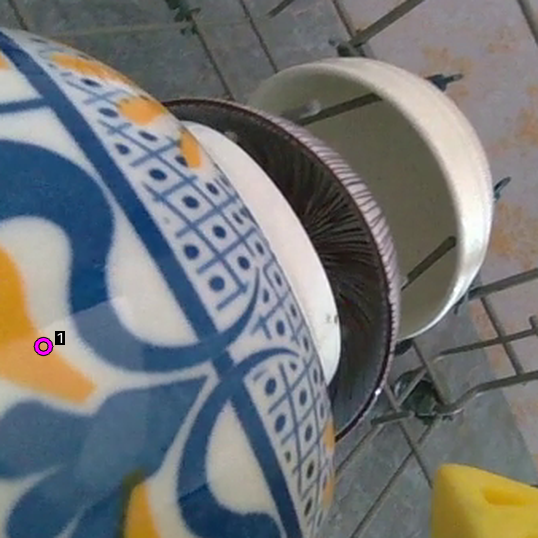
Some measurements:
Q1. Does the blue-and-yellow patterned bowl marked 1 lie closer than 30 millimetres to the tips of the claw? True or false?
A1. false

